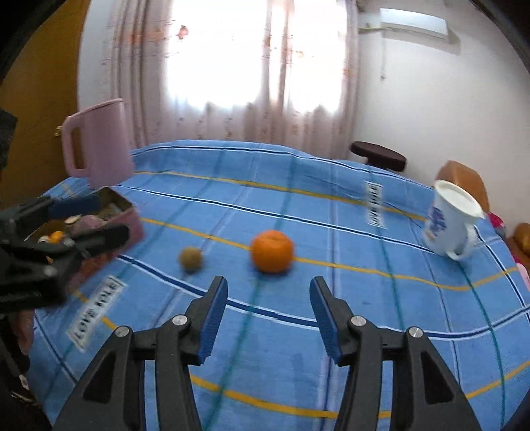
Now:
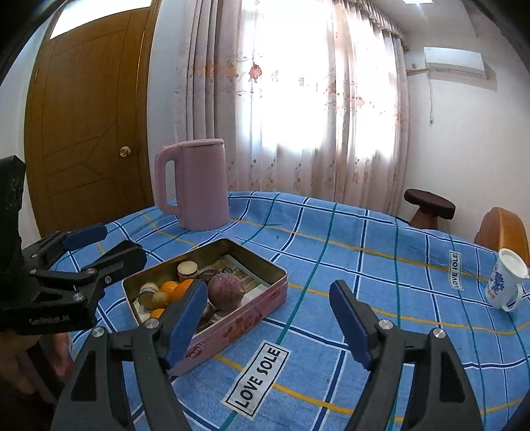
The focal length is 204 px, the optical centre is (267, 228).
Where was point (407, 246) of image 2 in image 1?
[306, 176]
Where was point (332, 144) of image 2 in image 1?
[265, 96]
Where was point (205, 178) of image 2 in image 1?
[104, 136]
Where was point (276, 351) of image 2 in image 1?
[114, 285]
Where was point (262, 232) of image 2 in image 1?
[154, 179]
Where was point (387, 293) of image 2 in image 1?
[262, 226]
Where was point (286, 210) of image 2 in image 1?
[179, 155]
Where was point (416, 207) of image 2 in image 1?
[364, 159]
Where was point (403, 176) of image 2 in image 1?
[351, 129]
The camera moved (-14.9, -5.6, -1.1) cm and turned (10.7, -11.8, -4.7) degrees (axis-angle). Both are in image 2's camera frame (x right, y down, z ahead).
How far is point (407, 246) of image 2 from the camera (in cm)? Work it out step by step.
In image 1: (306, 176)
Lens distortion: too large to triangulate
Depth by eye ≈ 35.5 cm
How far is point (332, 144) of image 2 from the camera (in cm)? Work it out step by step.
In image 1: (265, 96)
Lens distortion: too large to triangulate
Depth by eye ≈ 132.0 cm
